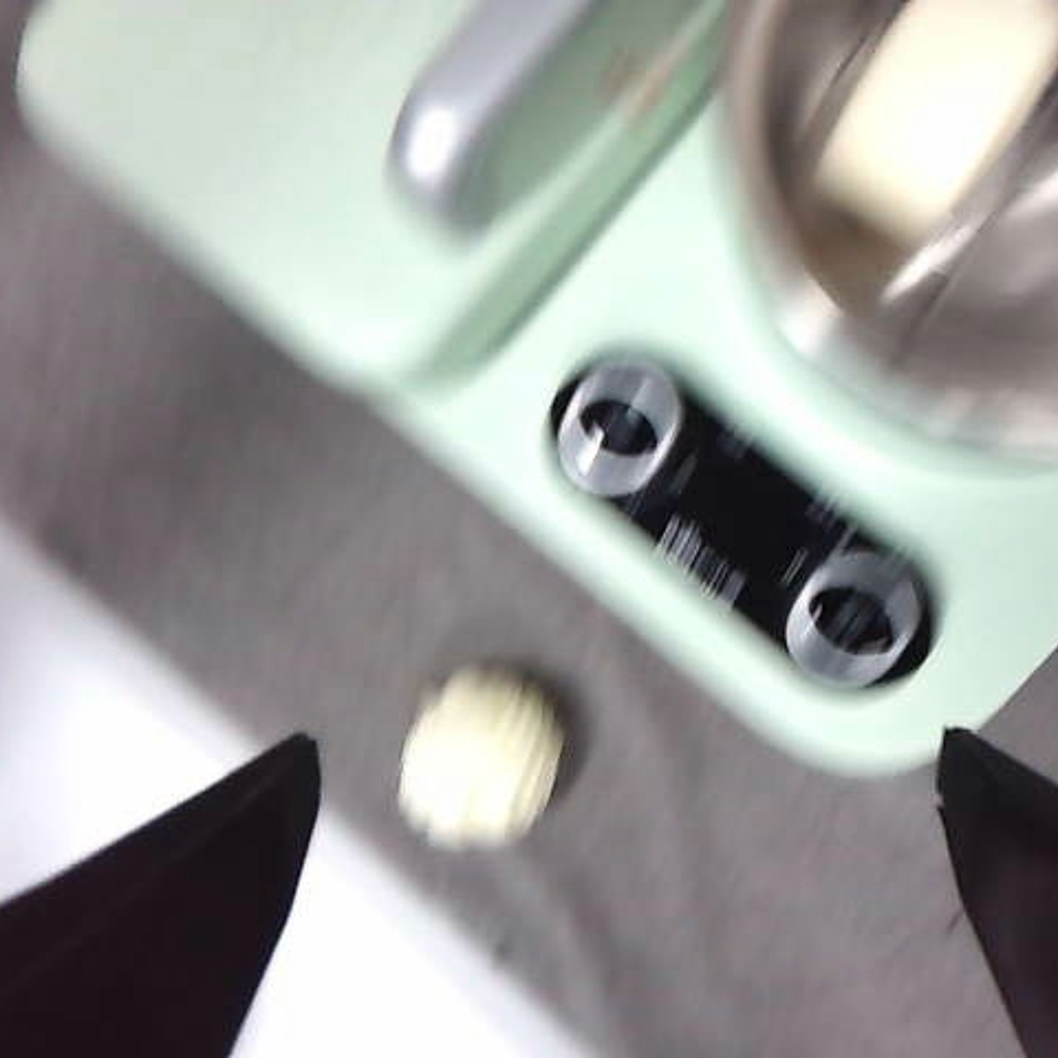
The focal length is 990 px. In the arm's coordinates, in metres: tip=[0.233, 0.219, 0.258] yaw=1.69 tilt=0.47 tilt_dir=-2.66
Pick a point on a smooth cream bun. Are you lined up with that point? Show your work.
Smooth cream bun: pixel (942, 100)
Where the gripper would land: (731, 665)
Gap right in the picture: about 0.050 m
Gap up in the picture: about 0.135 m
Picture right, in the arm's axes = (cos(yaw), sin(yaw)) = (cos(1.69), sin(1.69)) = (-0.119, 0.993)
Picture up, in the arm's axes = (-sin(yaw), cos(yaw)) = (-0.993, -0.119)
Move = gap right * picture right + gap up * picture up = 0.050 * (-0.119, 0.993) + 0.135 * (-0.993, -0.119) = (-0.140, 0.034) m
New position = tip + move = (0.233, 0.219) + (-0.140, 0.034) = (0.093, 0.253) m
Length of the move = sqrt((-0.140)^2 + 0.034^2) = 0.144 m
Lined up (within 0.02 m)? 0.144 >= 0.02, so no
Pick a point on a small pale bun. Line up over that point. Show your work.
Small pale bun: pixel (481, 757)
Where the gripper would land: (731, 665)
Gap right in the picture: about -0.087 m
Gap up in the picture: about -0.035 m
Picture right, in the arm's axes = (cos(yaw), sin(yaw)) = (cos(1.69), sin(1.69)) = (-0.119, 0.993)
Picture up, in the arm's axes = (-sin(yaw), cos(yaw)) = (-0.993, -0.119)
Move = gap right * picture right + gap up * picture up = -0.087 * (-0.119, 0.993) + (-0.035) * (-0.993, -0.119) = (0.045, -0.082) m
New position = tip + move = (0.233, 0.219) + (0.045, -0.082) = (0.278, 0.137) m
Length of the move = sqrt(0.045^2 + (-0.082)^2) = 0.094 m
Lined up before the move (within 0.02 m)? 0.094 >= 0.02, so no
